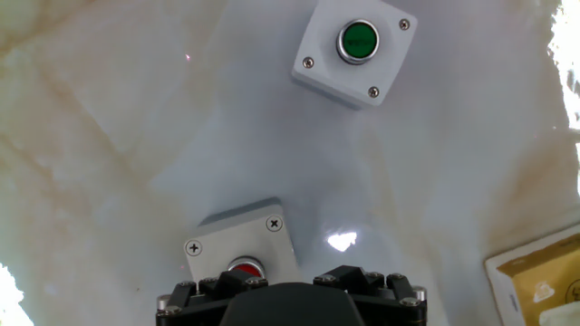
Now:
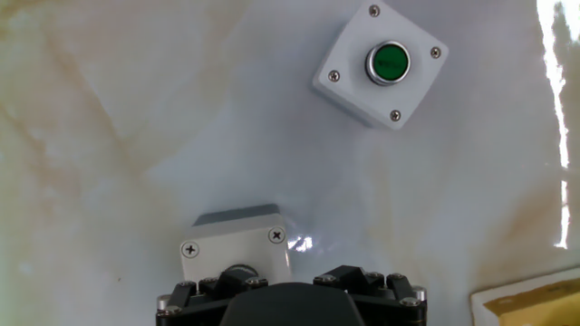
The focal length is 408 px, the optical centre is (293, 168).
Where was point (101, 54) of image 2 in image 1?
[91, 77]
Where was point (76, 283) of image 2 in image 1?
[98, 297]
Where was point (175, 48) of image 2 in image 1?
[159, 61]
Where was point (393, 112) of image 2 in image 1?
[371, 89]
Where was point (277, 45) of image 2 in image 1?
[255, 43]
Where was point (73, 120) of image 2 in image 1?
[74, 143]
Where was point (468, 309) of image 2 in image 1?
[483, 274]
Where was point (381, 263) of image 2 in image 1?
[389, 241]
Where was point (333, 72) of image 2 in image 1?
[306, 59]
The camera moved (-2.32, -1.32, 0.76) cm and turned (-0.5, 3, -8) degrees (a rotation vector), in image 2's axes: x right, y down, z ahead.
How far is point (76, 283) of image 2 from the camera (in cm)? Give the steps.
Match in image 1: (98, 297)
Lens distortion: small
With the camera's turn undone = (98, 297) rotated by (0.5, -3, 8) degrees = (55, 266)
Parallax in x = 55 − 76 = -21 px
Pixels from centre = 55 − 293 = -238 px
Depth = (focal length × move right − pixels from centre × move ahead) / parallax = (408 × (-2.32) − (-238) × 0.76) / (-21) = (-946.56 − (-180.88)) / (-21) = -765.68 / (-21) = 36.5 cm
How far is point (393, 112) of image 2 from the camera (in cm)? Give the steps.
Match in image 1: (371, 89)
Lens distortion: small
With the camera's turn undone = (371, 89) rotated by (0.5, -3, 8) degrees = (360, 96)
Parallax in x = 360 − 393 = -33 px
Pixels from centre = 360 − 293 = 67 px
Depth = (focal length × move right − pixels from centre × move ahead) / parallax = (408 × (-2.32) − 67 × 0.76) / (-33) = (-946.56 − 50.92) / (-33) = -997.48 / (-33) = 30.2 cm
